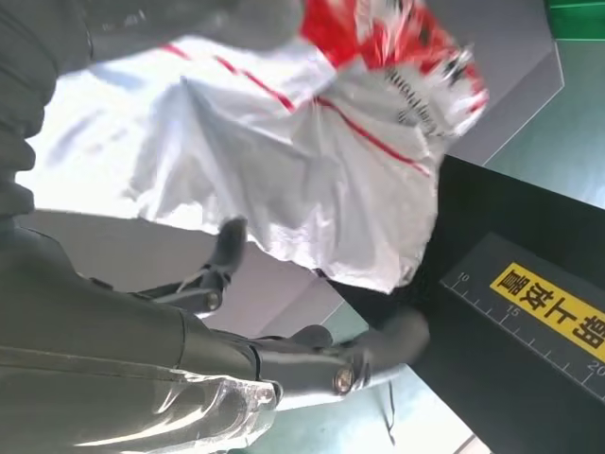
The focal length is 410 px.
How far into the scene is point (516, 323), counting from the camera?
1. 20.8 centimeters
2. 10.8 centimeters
1.
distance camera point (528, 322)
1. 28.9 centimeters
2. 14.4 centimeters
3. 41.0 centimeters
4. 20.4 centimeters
4.
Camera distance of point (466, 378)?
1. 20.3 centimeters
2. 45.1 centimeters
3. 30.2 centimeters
1.
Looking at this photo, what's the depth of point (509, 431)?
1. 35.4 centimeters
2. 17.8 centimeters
2.
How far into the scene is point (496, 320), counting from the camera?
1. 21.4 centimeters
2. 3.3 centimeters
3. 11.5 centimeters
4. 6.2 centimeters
1.
